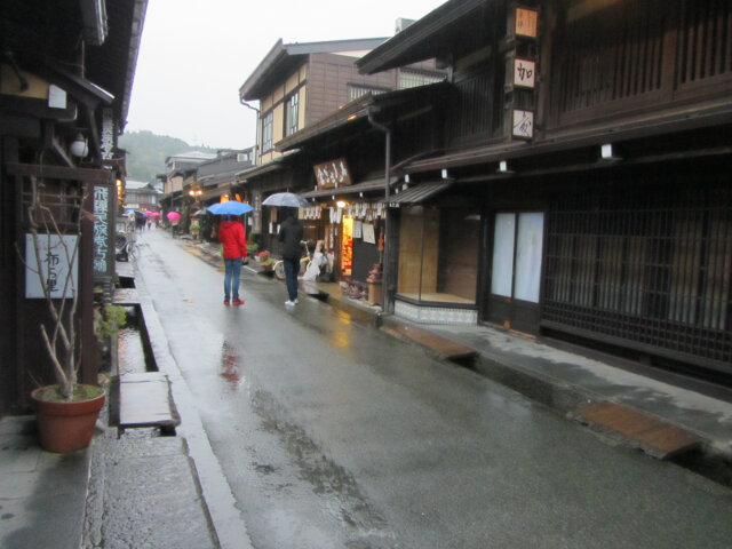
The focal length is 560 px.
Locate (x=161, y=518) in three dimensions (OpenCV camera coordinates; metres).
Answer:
(-1.43, 1.71, 3.90)

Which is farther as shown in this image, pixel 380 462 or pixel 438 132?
pixel 438 132

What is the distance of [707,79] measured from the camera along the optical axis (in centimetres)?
703

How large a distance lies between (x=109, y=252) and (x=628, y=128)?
1005cm

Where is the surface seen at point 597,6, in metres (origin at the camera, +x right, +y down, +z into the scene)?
(3.64, -4.22, 8.77)

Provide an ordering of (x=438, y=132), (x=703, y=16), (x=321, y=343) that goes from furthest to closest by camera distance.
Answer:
(x=438, y=132) → (x=321, y=343) → (x=703, y=16)

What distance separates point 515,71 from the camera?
8.79 meters

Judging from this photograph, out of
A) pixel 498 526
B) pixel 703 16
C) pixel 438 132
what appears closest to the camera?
pixel 498 526

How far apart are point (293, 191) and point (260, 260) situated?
4.05 meters

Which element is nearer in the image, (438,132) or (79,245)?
(79,245)

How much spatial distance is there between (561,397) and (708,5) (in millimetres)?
5342

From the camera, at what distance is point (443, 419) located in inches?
257

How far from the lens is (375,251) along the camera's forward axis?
1596 centimetres

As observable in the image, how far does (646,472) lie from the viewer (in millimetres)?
5273

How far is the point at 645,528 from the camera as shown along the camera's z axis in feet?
13.8

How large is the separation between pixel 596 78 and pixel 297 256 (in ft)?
26.5

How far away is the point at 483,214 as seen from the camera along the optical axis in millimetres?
11836

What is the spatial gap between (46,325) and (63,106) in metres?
2.13

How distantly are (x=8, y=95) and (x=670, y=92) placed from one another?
775 centimetres

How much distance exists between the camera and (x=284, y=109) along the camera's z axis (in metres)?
26.2

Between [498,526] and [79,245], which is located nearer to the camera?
[498,526]

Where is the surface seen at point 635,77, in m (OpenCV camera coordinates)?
(3.91, -2.87, 8.10)

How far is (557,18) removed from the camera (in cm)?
949
